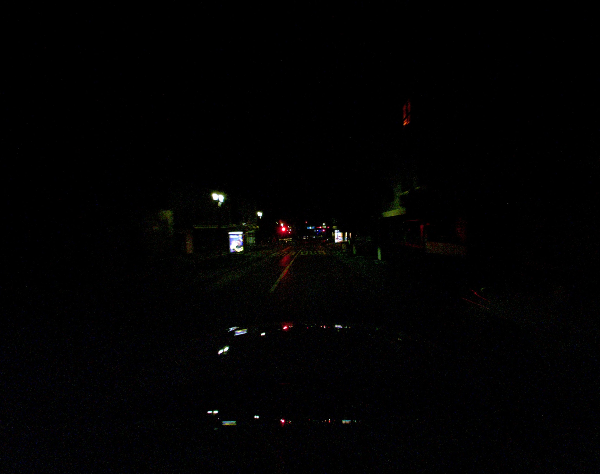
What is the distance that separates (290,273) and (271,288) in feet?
8.52

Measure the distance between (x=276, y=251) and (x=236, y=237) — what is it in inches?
295

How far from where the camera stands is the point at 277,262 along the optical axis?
46.2 feet

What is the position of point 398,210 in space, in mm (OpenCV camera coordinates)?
(6930, -1850, 16424)

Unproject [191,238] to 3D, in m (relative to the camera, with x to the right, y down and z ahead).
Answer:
(-12.66, 0.35, 25.14)

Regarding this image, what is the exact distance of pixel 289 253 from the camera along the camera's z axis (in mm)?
21568

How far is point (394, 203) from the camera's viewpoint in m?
20.6

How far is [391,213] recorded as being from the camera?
59.3ft

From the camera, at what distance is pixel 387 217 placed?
1929 cm

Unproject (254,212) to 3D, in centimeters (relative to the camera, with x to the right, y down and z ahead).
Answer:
(-1148, -539, 5200)

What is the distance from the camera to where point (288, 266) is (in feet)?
39.3

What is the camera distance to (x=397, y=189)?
772 inches

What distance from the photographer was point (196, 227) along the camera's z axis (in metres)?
25.6

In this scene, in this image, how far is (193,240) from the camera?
26.0m
